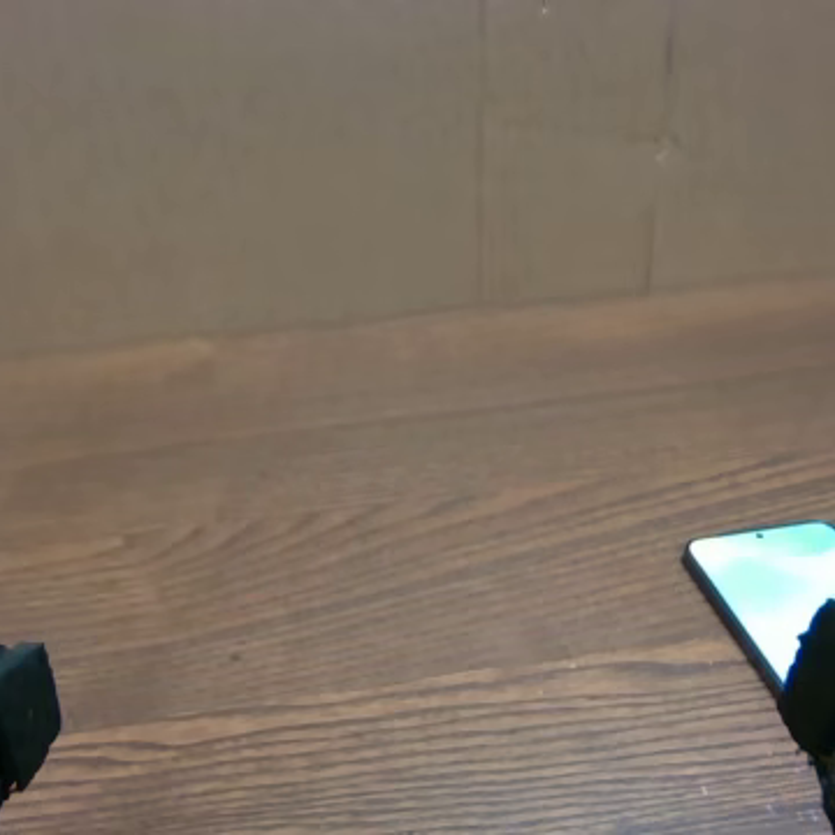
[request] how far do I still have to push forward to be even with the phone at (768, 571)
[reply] It's 20.1cm.
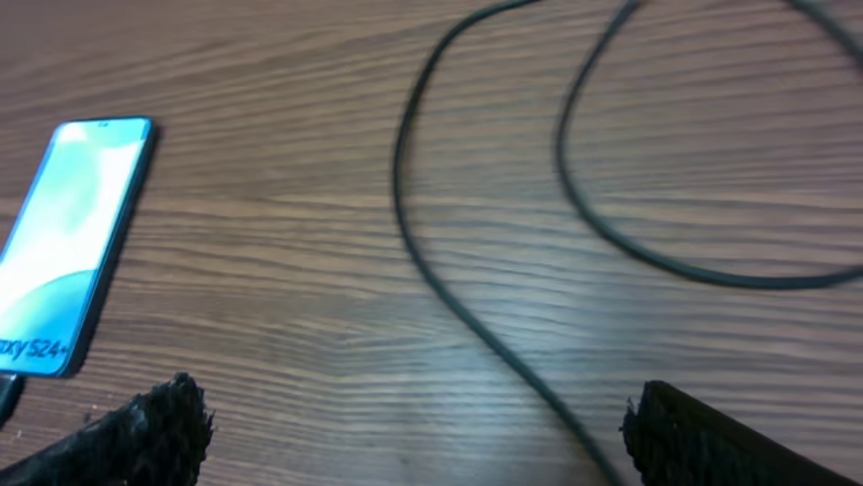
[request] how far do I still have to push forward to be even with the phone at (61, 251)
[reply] It's 15.1cm.
